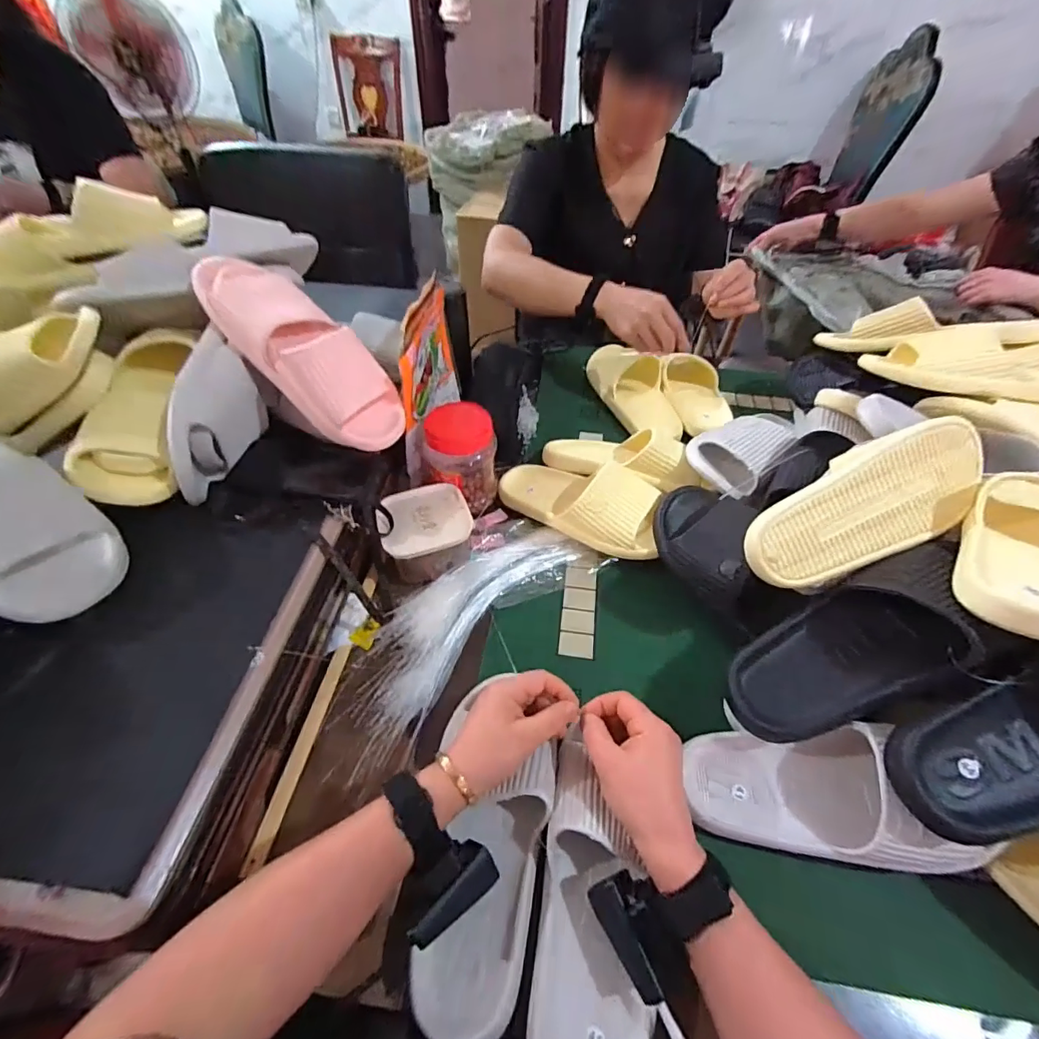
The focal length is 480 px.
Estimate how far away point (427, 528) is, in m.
0.579
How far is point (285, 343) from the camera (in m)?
0.507
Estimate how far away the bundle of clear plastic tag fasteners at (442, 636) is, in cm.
55.5
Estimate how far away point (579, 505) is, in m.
0.606
